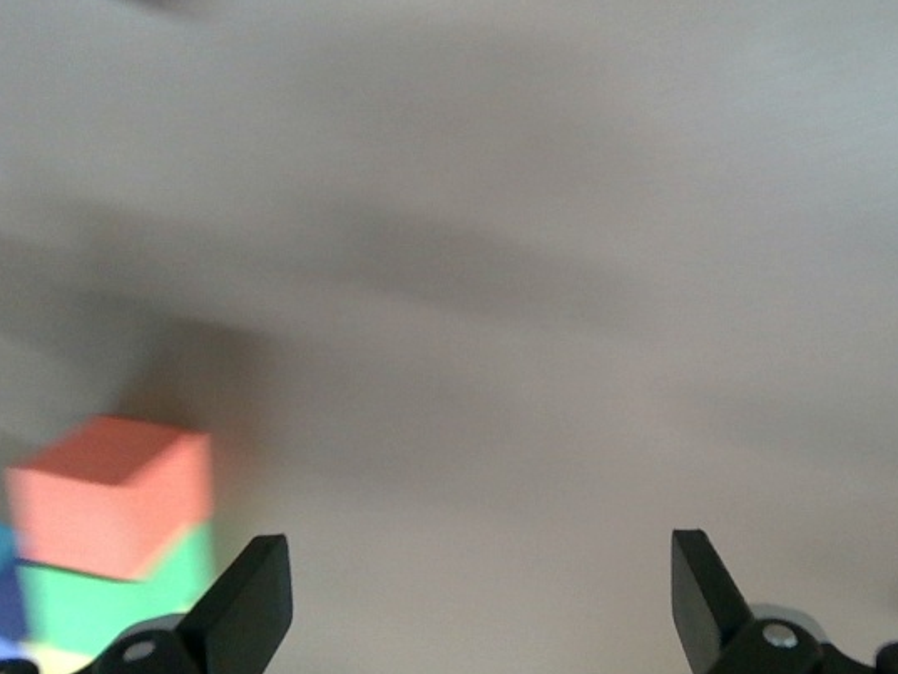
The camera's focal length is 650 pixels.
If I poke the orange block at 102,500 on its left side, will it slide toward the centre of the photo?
Yes.

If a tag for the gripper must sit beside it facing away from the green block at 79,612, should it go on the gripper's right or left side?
Right.

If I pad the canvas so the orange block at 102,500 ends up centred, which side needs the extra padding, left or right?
Left.

